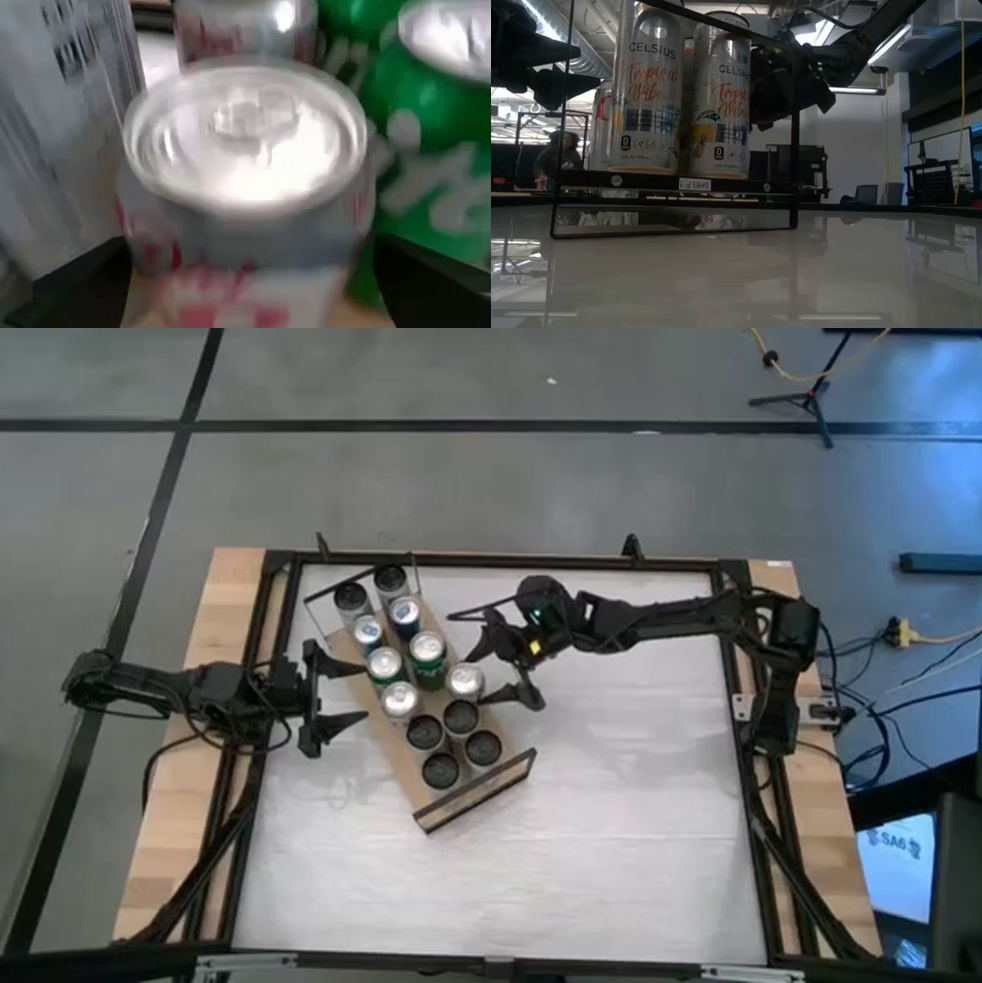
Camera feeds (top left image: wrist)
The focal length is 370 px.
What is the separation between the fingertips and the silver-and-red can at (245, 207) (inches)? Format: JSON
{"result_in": 1.6}
